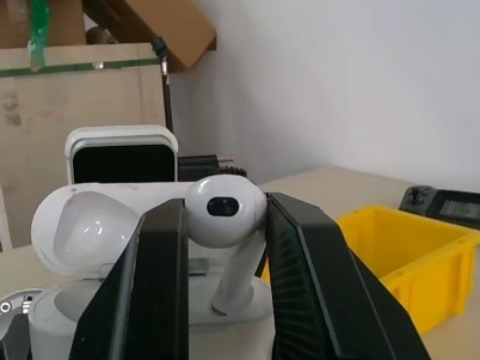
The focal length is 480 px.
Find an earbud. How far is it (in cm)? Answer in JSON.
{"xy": [225, 205], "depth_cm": 9.4}
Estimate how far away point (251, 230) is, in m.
0.09
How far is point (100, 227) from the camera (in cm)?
11.7
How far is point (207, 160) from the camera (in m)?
0.20
